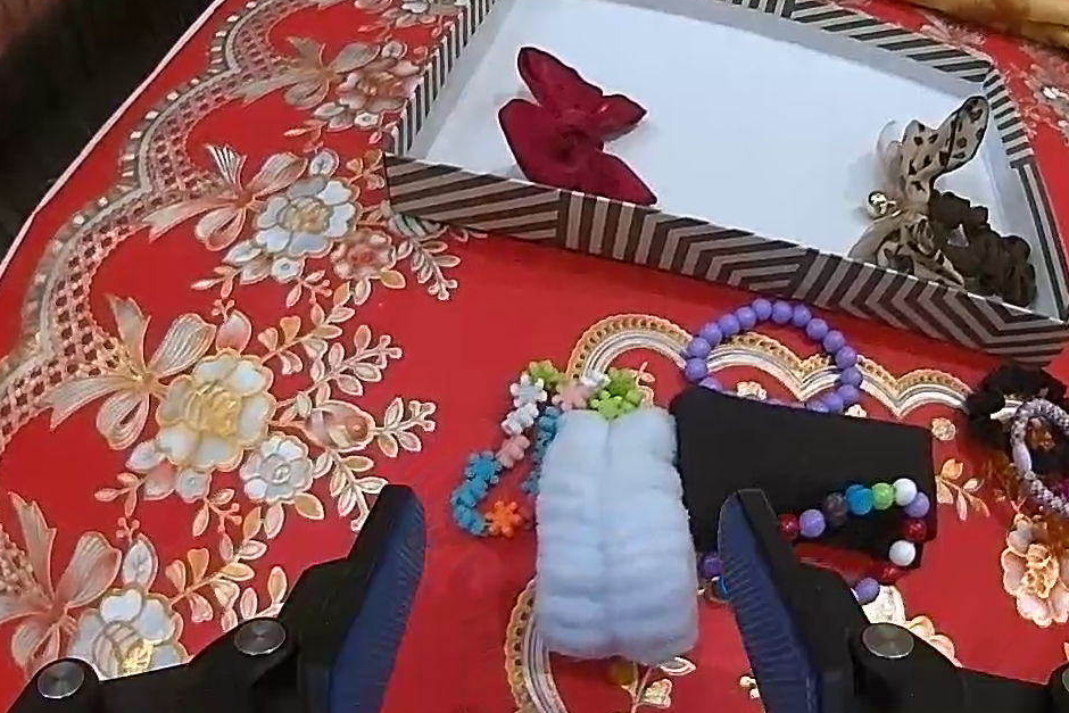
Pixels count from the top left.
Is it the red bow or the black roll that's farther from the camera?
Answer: The red bow.
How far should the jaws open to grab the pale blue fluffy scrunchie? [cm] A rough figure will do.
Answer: About 5 cm.
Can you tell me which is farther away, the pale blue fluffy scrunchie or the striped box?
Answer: The striped box.
